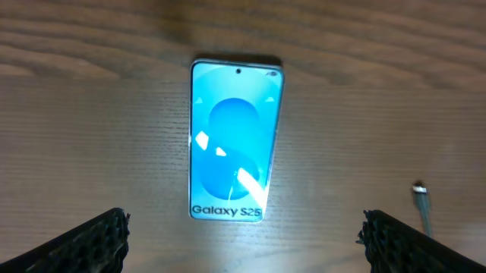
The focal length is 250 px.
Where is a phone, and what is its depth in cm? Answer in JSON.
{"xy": [237, 88], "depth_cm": 18.4}
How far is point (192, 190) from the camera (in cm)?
21.8
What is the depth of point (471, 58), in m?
0.20
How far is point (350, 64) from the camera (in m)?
0.19
